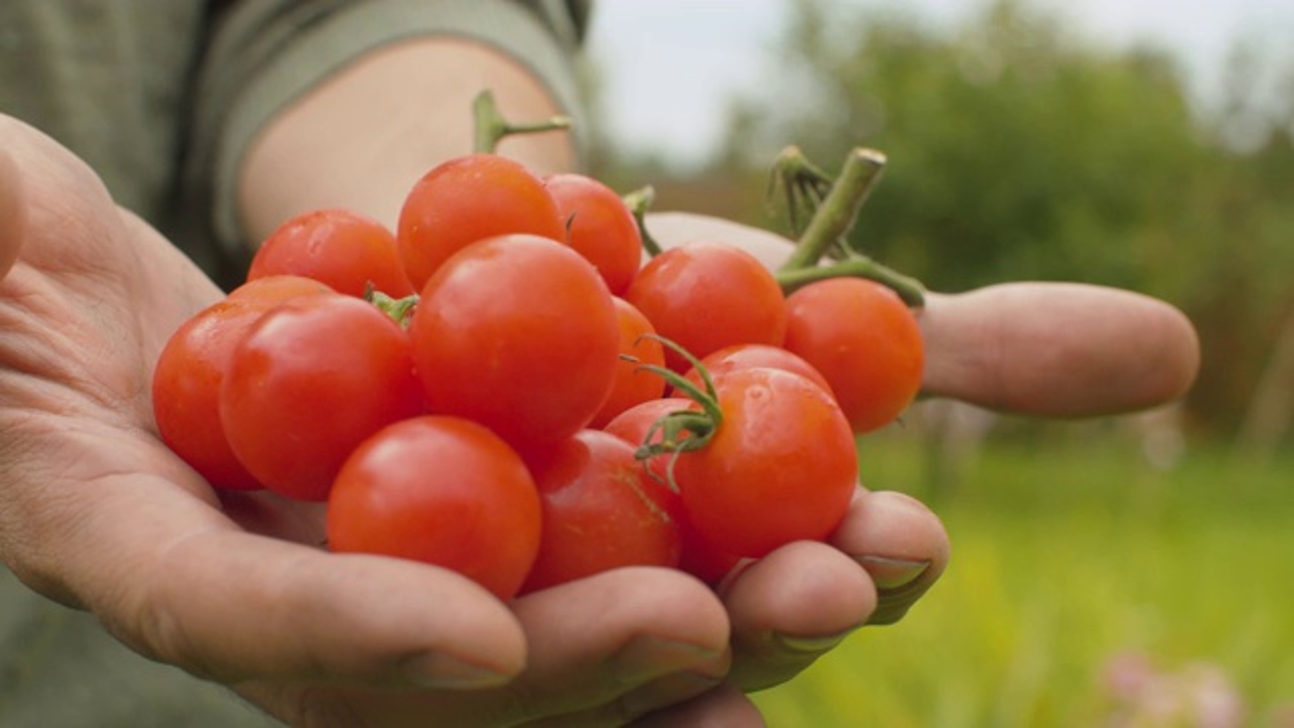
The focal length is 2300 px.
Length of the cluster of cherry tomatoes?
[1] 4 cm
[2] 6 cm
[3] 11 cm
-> [3] 11 cm
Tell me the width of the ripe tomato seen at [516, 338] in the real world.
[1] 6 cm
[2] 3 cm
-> [2] 3 cm
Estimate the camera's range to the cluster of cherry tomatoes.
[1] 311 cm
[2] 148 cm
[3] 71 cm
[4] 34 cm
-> [4] 34 cm
